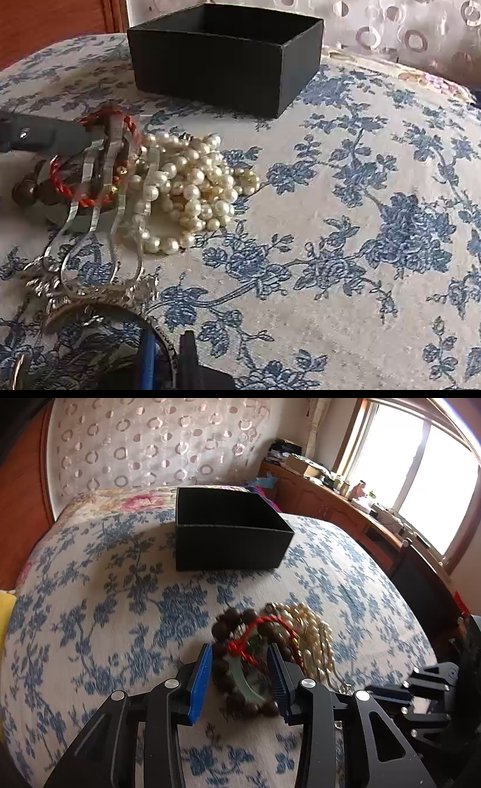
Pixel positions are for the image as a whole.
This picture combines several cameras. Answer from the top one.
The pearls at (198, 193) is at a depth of 16.4 cm.
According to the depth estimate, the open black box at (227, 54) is 23.3 cm from the camera.
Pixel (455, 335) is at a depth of 13.0 cm.
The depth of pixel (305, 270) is 15.3 cm.
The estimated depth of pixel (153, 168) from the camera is 17.1 cm.
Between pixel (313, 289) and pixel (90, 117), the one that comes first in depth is pixel (313, 289).
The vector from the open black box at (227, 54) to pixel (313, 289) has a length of 16.5 cm.
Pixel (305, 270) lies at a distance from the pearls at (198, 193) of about 5.9 cm.
